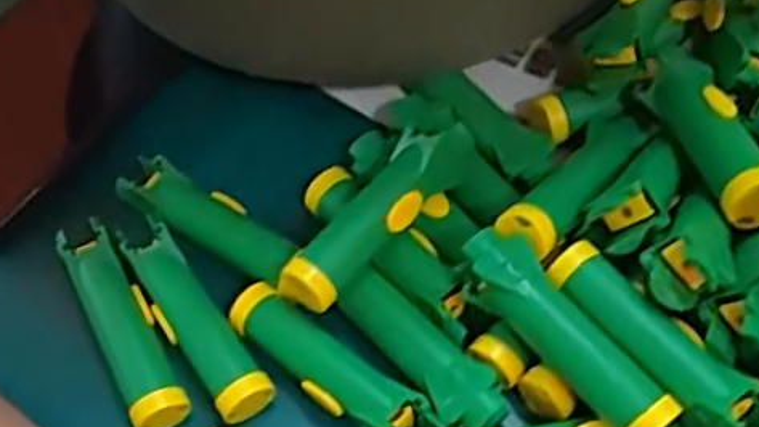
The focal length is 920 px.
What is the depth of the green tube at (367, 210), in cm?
31.2
